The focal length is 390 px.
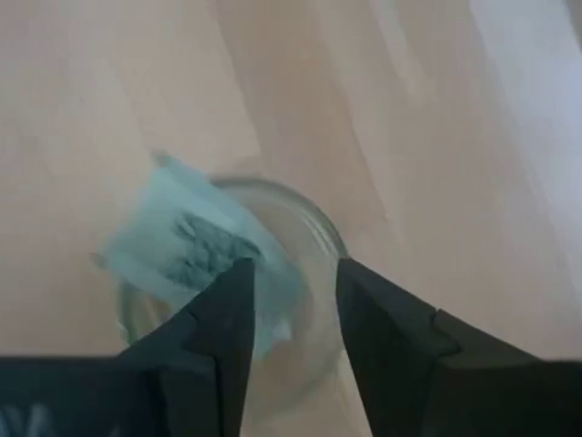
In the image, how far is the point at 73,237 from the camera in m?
0.142

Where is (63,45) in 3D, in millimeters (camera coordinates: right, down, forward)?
(-91, -69, 148)

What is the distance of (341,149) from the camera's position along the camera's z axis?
18.8cm

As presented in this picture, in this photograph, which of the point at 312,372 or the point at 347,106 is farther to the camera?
the point at 347,106

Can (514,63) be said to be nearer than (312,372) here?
No

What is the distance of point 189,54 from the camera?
16.6 centimetres

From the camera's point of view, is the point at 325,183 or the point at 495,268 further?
the point at 495,268

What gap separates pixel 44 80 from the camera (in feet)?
0.472

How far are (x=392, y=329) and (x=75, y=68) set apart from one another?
15.1 centimetres

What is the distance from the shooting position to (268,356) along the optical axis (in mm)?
161

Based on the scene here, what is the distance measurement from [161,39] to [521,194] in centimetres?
19.9

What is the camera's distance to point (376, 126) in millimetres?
196

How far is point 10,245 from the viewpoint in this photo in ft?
0.440

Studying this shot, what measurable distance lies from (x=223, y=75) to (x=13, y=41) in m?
0.083

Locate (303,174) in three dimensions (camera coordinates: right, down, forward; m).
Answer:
(0.005, -0.020, 0.180)

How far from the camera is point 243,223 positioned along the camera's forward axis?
0.411ft

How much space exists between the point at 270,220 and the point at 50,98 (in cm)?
10.1
